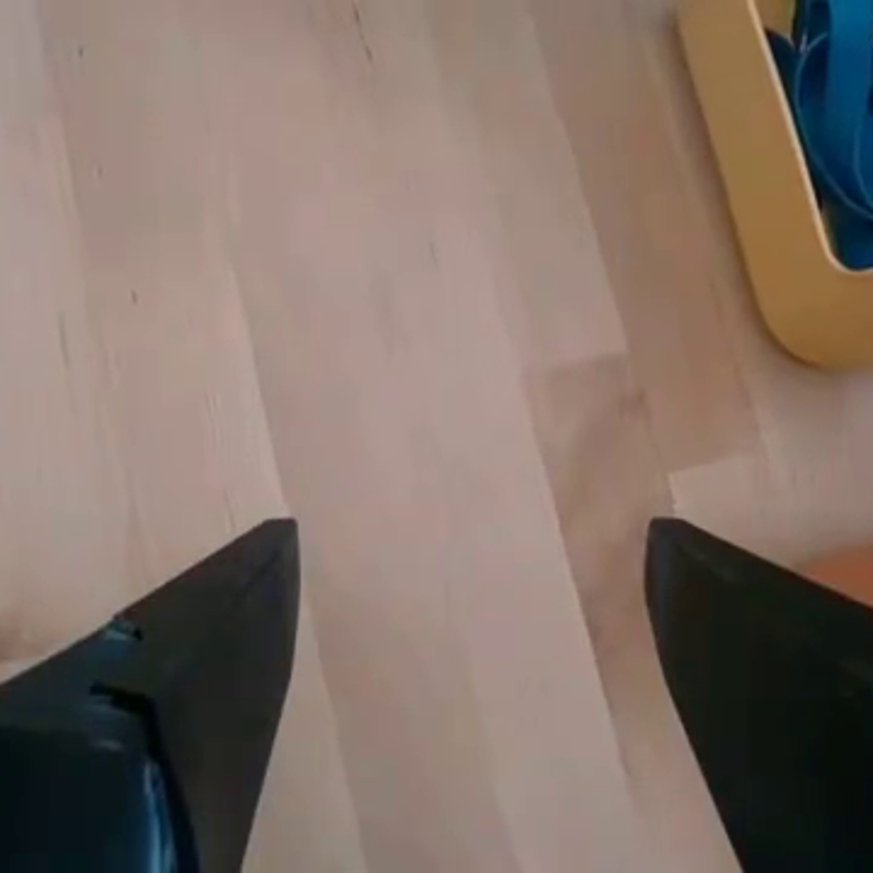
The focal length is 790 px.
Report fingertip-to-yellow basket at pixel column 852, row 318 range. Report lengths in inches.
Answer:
It's 9.0 inches.
